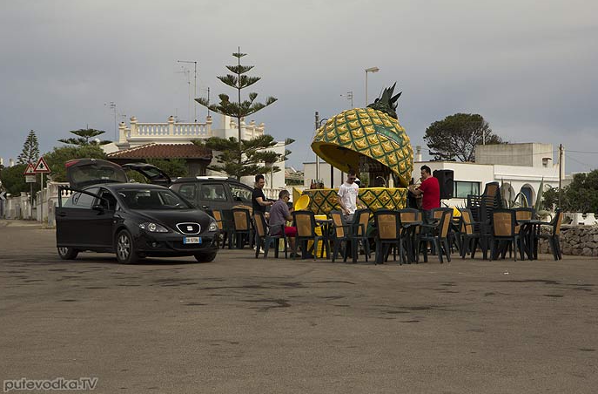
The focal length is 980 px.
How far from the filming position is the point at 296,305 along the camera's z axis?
1084cm

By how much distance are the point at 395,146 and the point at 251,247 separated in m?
4.33

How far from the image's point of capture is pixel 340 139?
76.0ft

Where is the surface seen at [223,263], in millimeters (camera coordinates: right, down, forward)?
(-1409, 1239, 18184)

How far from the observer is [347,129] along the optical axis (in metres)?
23.2

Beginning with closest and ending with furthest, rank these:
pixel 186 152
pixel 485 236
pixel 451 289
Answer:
pixel 451 289, pixel 485 236, pixel 186 152

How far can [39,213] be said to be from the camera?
6003 cm

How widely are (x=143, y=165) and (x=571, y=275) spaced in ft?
53.3

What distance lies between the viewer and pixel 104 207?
18.8 m

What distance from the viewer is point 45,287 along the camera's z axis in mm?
13257

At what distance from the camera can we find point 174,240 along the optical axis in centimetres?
1767

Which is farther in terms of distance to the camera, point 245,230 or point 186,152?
point 186,152

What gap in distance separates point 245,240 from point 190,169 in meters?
41.2

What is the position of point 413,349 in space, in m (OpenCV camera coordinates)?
(0.91, 1.20, 7.71)

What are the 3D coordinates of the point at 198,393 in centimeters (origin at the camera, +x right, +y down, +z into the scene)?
(-63, 122, 608)

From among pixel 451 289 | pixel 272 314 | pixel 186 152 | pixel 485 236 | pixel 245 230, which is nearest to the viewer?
pixel 272 314

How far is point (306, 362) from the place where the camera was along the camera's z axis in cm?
717

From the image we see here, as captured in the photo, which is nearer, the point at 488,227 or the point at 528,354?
the point at 528,354

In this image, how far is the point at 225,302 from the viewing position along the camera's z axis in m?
11.2

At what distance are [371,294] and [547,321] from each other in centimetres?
311

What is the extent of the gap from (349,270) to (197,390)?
10.3 meters

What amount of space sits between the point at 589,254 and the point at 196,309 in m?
14.4

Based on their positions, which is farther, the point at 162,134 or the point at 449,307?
the point at 162,134
